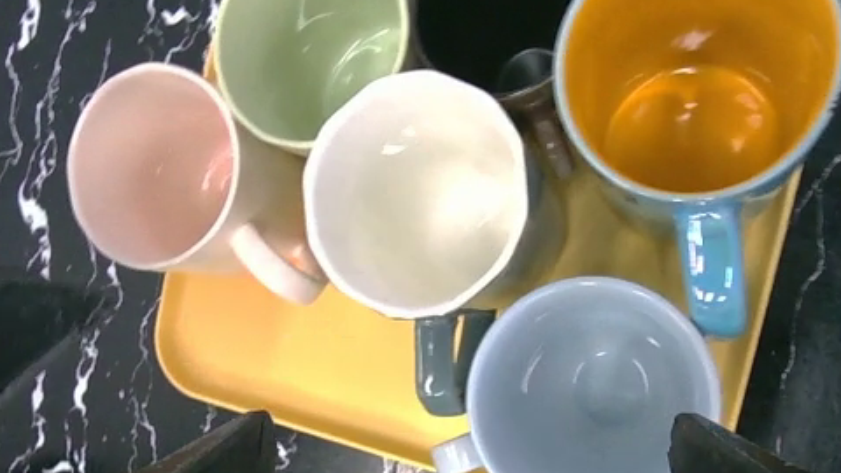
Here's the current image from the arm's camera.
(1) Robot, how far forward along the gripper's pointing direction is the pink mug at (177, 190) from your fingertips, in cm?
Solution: 20.5 centimeters
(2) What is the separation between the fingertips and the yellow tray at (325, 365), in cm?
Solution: 23.0 centimeters
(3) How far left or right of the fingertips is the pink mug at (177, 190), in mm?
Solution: left: 152 millimeters
